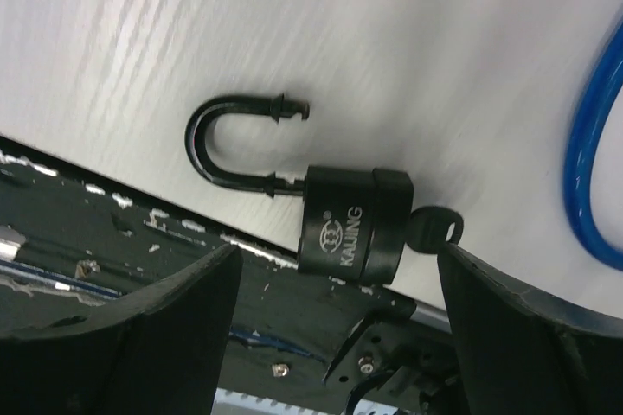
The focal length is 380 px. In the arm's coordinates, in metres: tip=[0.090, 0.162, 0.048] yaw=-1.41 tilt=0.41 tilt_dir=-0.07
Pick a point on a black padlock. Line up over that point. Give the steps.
Black padlock: pixel (356, 223)
Where the gripper would land: (335, 225)
Offset right in the picture ≈ 0.008 m
Offset up in the picture ≈ 0.001 m
Picture right, in the arm's axes = (cos(yaw), sin(yaw)) = (cos(-1.41), sin(-1.41)) = (0.160, -0.987)
Picture up, in the arm's axes = (-sin(yaw), cos(yaw)) = (0.987, 0.160)
Move = offset right · picture right + offset up · picture up = 0.008 · (0.160, -0.987) + 0.001 · (0.987, 0.160) = (0.002, -0.008) m
Target = tip + move = (0.090, 0.162) + (0.002, -0.008) = (0.092, 0.154) m
Distance to move = √(0.002² + (-0.008)²) = 0.008 m
Lined up to begin with (within 0.02 m)? 0.008 < 0.02, so yes
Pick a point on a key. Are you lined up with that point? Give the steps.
Key: pixel (433, 232)
Where the gripper would land: (335, 225)
Offset right in the picture ≈ 0.047 m
Offset up in the picture ≈ -0.010 m
Picture right, in the arm's axes = (cos(yaw), sin(yaw)) = (cos(-1.41), sin(-1.41)) = (0.160, -0.987)
Picture up, in the arm's axes = (-sin(yaw), cos(yaw)) = (0.987, 0.160)
Move = offset right · picture right + offset up · picture up = 0.047 · (0.160, -0.987) + (-0.010) · (0.987, 0.160) = (-0.002, -0.048) m
Target = tip + move = (0.090, 0.162) + (-0.002, -0.048) = (0.088, 0.114) m
Distance to move = √((-0.002)² + (-0.048)²) = 0.048 m
Lined up (within 0.02 m)? 0.048 ≥ 0.02, so no
